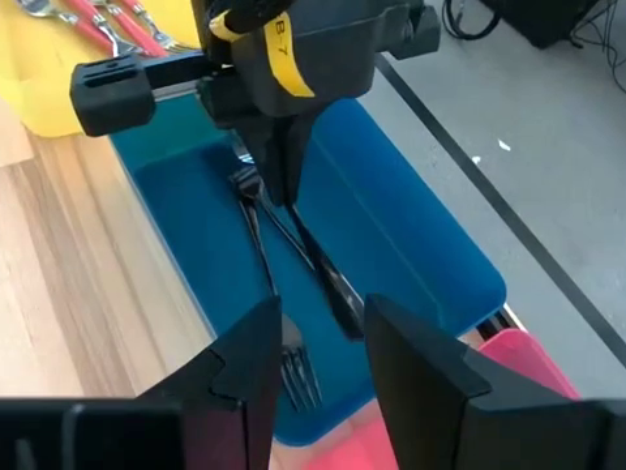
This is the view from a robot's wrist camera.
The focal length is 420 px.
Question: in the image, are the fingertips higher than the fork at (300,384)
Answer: Yes.

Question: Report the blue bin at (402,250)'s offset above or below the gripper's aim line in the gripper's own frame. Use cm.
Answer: You'd move 7.7 cm down.

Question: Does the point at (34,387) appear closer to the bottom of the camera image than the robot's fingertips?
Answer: Yes.

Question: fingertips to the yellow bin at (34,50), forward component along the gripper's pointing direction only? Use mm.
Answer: Roughly 323 mm.

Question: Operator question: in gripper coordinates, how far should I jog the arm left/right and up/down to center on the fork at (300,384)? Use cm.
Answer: Move the gripper 0.2 cm to the left and 13.7 cm down.

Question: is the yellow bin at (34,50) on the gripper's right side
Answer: no

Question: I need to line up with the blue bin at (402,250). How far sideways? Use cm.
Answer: About 8.4 cm to the right.

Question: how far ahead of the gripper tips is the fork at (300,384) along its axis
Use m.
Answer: Roughly 0.137 m ahead of the tips.

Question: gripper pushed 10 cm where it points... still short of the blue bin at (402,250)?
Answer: yes

